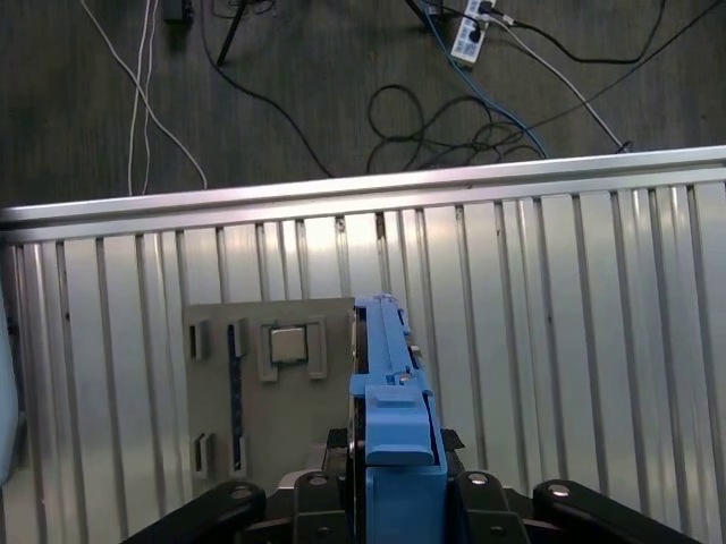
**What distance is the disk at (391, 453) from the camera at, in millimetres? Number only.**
117

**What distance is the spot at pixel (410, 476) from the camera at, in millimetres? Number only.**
118

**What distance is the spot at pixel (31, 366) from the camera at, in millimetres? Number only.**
444

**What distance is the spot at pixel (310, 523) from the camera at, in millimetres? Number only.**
92

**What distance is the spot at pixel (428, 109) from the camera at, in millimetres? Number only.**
1306

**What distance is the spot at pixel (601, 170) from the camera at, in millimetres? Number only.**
455

